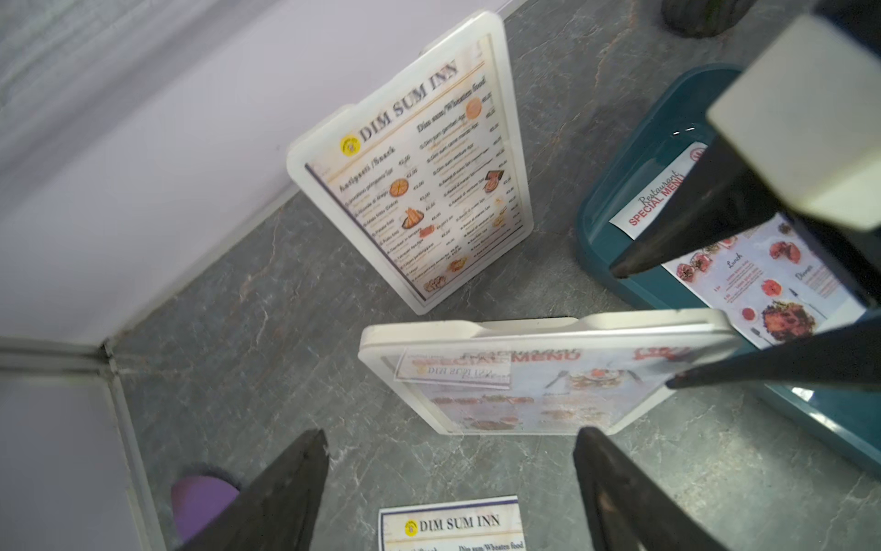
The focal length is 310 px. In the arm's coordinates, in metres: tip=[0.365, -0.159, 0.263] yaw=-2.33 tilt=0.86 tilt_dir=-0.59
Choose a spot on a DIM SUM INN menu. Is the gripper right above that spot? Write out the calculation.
DIM SUM INN menu: at (414, 165)
Where the gripper would land: (485, 418)
Gap right in the picture ≈ -0.039 m
Gap up in the picture ≈ 0.170 m
Picture right, in the arm's axes = (cos(yaw), sin(yaw)) = (cos(-2.33), sin(-2.33)) = (-0.688, -0.725)
Picture up, in the arm's axes = (-sin(yaw), cos(yaw)) = (0.725, -0.688)
Move = gap right × picture right + gap up × picture up = -0.039 × (-0.688, -0.725) + 0.170 × (0.725, -0.688) = (0.150, -0.089) m
Goal = tip + move = (0.365, -0.159) + (0.150, -0.089) = (0.515, -0.248) m
Length of the move = √(0.150² + (-0.089)²) = 0.174 m
Lined up (within 0.02 m)? 0.174 ≥ 0.02, so no
